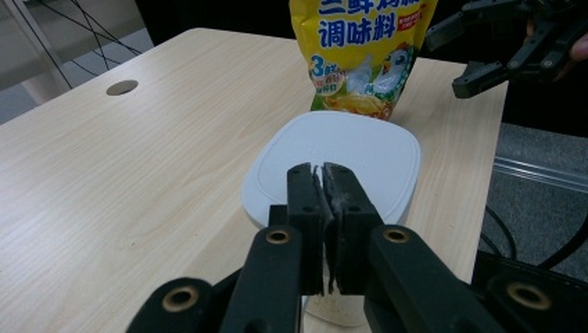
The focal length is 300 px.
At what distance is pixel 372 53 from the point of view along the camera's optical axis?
10.78 inches

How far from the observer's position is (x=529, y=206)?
1010 mm

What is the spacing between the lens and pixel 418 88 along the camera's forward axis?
0.405 metres

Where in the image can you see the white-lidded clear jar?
[354,143]

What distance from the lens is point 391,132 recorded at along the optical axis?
0.156 m

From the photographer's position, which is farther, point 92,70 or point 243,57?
point 92,70

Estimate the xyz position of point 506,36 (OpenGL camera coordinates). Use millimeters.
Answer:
(218, 133, -305)

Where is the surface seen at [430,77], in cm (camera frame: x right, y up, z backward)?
(19.3, 12.7, -42.5)

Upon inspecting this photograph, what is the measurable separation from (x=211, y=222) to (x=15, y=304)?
15.2cm

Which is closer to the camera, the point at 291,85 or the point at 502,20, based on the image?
the point at 502,20

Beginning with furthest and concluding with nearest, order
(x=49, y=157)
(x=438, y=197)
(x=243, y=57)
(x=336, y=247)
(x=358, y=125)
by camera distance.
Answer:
(x=243, y=57) > (x=49, y=157) > (x=438, y=197) > (x=358, y=125) > (x=336, y=247)

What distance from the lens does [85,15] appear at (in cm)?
141.9

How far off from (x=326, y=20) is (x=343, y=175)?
194 millimetres

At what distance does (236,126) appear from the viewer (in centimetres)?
37.3

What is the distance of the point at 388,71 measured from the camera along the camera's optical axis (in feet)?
0.971

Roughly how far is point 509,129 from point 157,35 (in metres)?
1.730

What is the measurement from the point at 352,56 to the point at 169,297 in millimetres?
260

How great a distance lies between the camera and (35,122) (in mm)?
420
